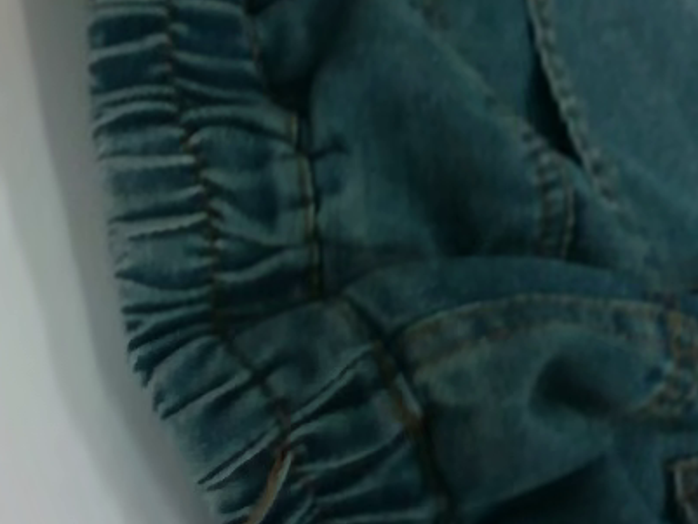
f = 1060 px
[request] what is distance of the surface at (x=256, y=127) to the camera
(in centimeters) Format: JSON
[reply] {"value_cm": 21.1}
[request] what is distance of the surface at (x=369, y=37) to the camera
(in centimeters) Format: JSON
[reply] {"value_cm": 23.4}
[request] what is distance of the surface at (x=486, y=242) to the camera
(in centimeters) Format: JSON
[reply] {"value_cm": 23.6}
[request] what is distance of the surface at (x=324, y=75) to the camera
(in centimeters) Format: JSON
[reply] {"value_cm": 22.6}
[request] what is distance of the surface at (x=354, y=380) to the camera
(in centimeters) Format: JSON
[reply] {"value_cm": 20.5}
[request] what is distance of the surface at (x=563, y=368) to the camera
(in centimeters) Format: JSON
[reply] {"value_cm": 22.5}
